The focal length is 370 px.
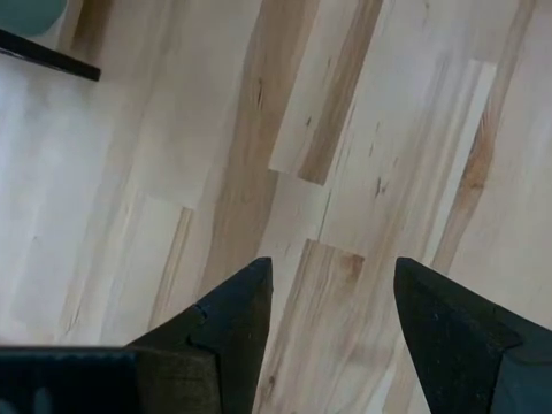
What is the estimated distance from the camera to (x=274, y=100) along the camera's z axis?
0.28 metres

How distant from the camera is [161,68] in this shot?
0.985ft

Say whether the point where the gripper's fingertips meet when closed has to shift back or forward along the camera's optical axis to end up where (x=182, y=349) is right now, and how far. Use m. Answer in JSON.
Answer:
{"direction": "back", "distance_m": 0.049}

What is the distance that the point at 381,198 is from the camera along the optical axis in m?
0.26

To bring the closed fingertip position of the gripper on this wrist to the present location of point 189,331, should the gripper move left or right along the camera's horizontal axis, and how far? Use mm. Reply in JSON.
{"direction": "left", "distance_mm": 34}

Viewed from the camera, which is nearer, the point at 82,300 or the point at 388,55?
the point at 388,55

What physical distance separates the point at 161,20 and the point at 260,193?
0.16 meters

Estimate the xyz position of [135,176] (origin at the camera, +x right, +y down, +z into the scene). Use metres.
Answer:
(-0.111, -0.024, 0.304)

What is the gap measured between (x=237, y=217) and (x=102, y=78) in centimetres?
16.1

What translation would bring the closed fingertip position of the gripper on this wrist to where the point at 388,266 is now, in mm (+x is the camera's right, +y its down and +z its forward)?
(59, 21, 145)

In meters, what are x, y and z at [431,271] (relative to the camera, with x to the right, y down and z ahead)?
(0.040, 0.016, 0.091)

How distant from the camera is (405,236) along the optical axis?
0.25m

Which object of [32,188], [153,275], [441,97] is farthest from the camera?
[32,188]

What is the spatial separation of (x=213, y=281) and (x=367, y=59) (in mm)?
198

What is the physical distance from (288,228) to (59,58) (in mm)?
203

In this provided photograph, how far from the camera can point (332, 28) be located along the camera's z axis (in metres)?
0.27

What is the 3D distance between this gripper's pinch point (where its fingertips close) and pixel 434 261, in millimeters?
164

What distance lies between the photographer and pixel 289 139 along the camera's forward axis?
27.3 cm

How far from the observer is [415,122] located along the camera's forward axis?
25.1 cm

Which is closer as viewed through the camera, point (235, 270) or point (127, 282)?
point (235, 270)

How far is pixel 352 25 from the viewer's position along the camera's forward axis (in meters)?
0.26

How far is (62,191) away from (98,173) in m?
0.04

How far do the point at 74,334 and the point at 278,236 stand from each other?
0.19m

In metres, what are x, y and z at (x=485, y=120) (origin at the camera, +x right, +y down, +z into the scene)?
(0.141, -0.058, 0.239)

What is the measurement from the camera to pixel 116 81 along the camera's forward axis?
0.31 meters

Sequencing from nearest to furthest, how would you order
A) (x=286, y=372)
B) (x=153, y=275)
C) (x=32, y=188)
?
(x=286, y=372), (x=153, y=275), (x=32, y=188)
